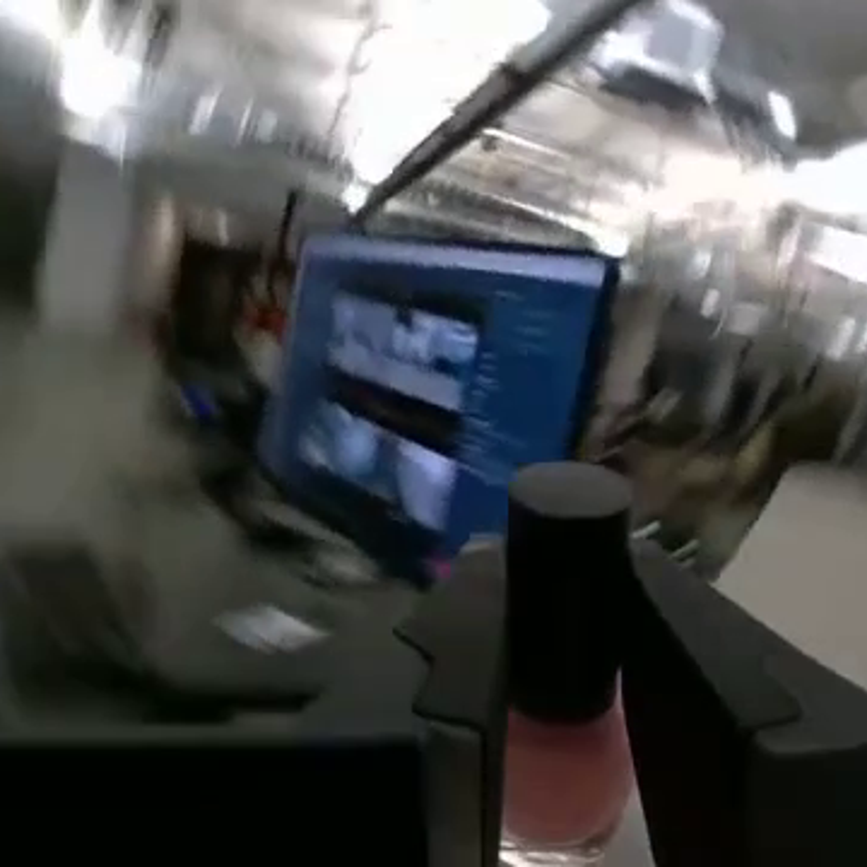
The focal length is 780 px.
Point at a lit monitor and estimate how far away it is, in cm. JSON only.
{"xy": [429, 422], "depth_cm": 96.4}
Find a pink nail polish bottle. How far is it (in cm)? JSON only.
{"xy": [559, 721], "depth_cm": 9.6}
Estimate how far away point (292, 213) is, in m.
4.78
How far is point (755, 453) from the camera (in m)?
4.87
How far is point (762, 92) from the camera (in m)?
3.77
